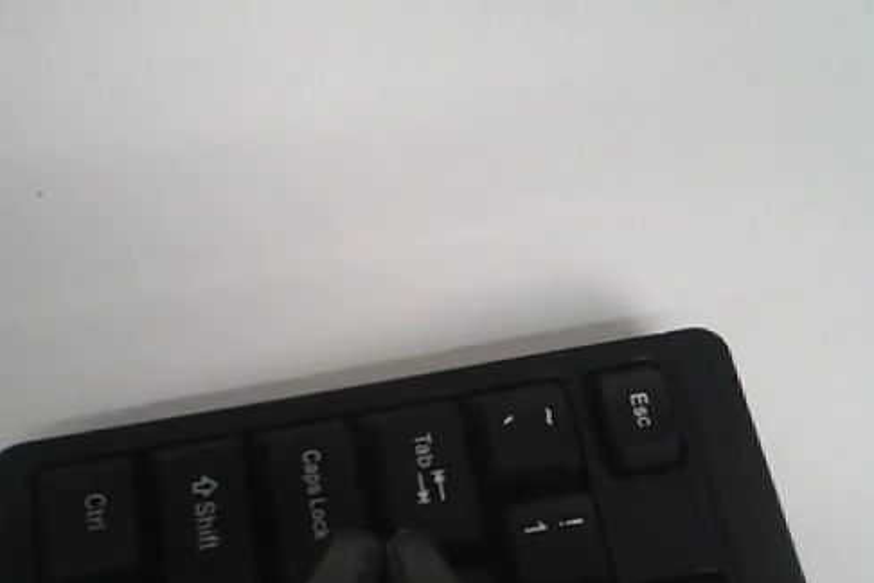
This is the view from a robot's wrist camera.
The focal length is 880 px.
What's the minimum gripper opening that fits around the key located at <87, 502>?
My estimate is 1.6 cm.
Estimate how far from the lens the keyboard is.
The camera is 15.0 cm from the keyboard.
